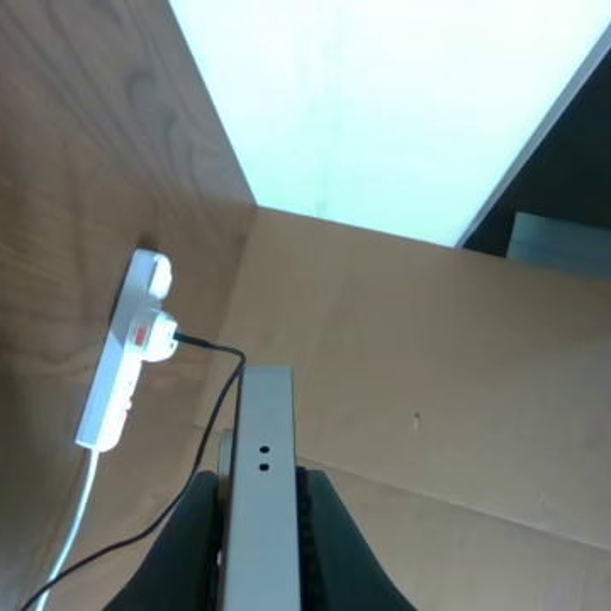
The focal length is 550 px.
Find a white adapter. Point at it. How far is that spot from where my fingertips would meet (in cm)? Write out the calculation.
Where the fingertips would meet: at (258, 501), depth ≈ 9.5 cm
White adapter: at (141, 340), depth ≈ 53.1 cm
Ahead = object depth - fingertip depth = 53.1 - 9.5 = 43.6 cm
Right of the fingertips ≈ -11.7 cm
Down from the fingertips ≈ -0.1 cm
Distance = sqrt(ahead^2 + right^2 + down^2) = sqrt(43.6^2 + (-11.7)^2 + (-0.1)^2) = 45.1 cm
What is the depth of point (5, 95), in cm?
33.1
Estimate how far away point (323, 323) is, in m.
0.938
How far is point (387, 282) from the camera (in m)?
0.932
